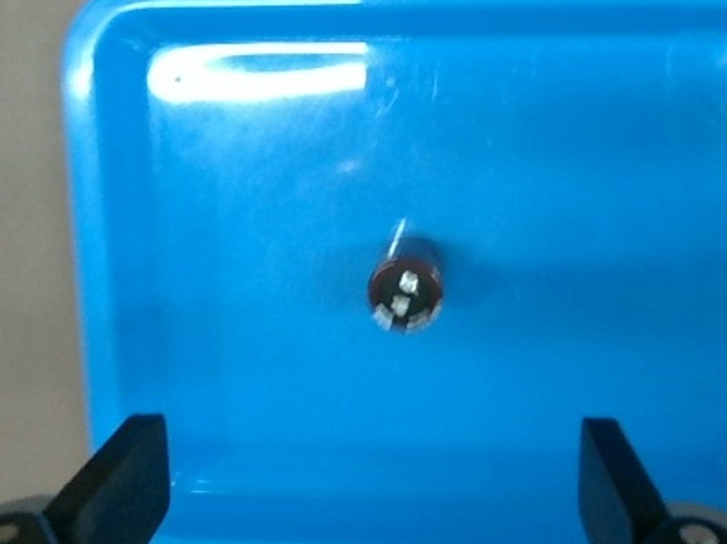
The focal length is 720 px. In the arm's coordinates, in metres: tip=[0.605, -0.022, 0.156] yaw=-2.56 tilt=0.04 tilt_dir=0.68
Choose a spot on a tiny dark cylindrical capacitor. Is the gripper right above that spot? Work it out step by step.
Tiny dark cylindrical capacitor: at (405, 291)
Spot straight below the gripper: (403, 321)
Offset right in the picture ≈ 0.000 m
Offset up in the picture ≈ 0.012 m
Picture right, in the arm's axes = (cos(yaw), sin(yaw)) = (cos(-2.56), sin(-2.56)) = (-0.836, -0.549)
Picture up, in the arm's axes = (-sin(yaw), cos(yaw)) = (0.549, -0.836)
Move = offset right × picture right + offset up × picture up = 0.000 × (-0.836, -0.549) + 0.012 × (0.549, -0.836) = (0.007, -0.010) m
New position = tip + move = (0.605, -0.022) + (0.007, -0.010) = (0.612, -0.032) m
Distance to move = √(0.007² + (-0.010)²) = 0.012 m
Lined up (within 0.02 m)? 0.012 < 0.02, so yes
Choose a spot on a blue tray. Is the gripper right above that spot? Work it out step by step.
Blue tray: at (630, 155)
Spot straight below the gripper: (403, 321)
Offset right in the picture ≈ 0.098 m
Offset up in the picture ≈ 0.062 m
Picture right, in the arm's axes = (cos(yaw), sin(yaw)) = (cos(-2.56), sin(-2.56)) = (-0.836, -0.549)
Picture up, in the arm's axes = (-sin(yaw), cos(yaw)) = (0.549, -0.836)
Move = offset right × picture right + offset up × picture up = 0.098 × (-0.836, -0.549) + 0.062 × (0.549, -0.836) = (-0.048, -0.106) m
New position = tip + move = (0.605, -0.022) + (-0.048, -0.106) = (0.557, -0.128) m
Distance to move = √((-0.048)² + (-0.106)²) = 0.116 m
Lined up (within 0.02 m)? 0.116 ≥ 0.02, so no
